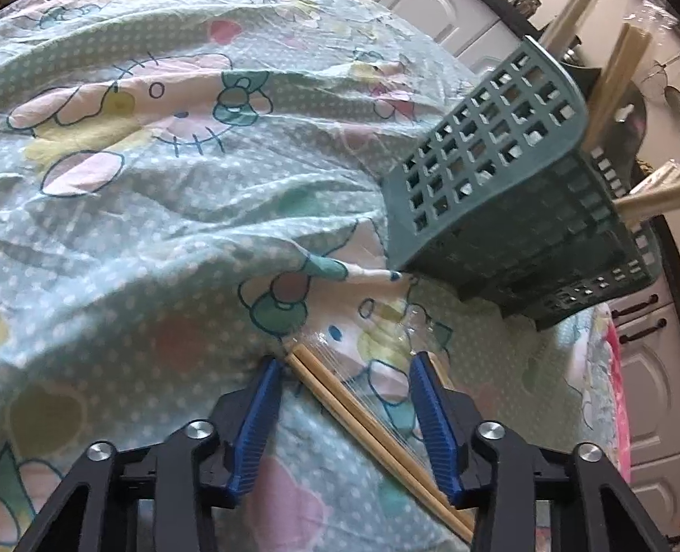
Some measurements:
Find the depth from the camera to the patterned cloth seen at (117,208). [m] Maybe 0.104 m.
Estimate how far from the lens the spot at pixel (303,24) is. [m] 0.236 m or so.
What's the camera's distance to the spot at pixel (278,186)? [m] 0.148 m from the camera.
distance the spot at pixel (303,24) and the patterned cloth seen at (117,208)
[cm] Somewhere around 23.7 cm.
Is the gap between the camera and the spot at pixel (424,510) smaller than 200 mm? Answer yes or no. yes
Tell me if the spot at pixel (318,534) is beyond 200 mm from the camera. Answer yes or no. no
